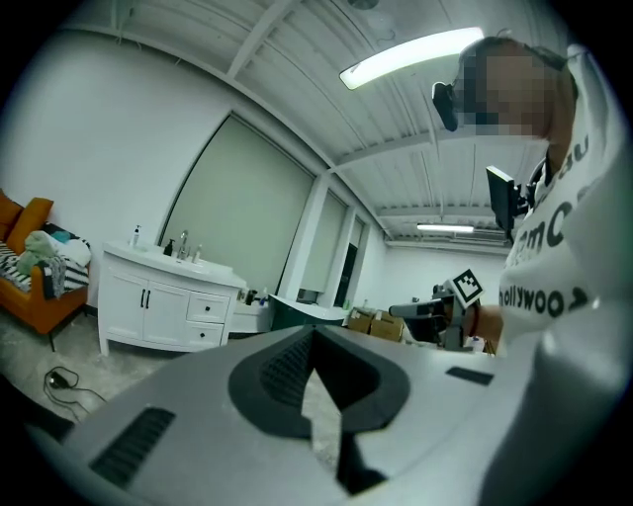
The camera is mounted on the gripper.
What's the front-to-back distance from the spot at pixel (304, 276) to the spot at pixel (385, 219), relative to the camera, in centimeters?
116 cm.
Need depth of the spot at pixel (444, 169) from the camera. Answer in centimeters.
159 cm.
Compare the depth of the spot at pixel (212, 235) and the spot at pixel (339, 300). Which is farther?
The spot at pixel (339, 300).
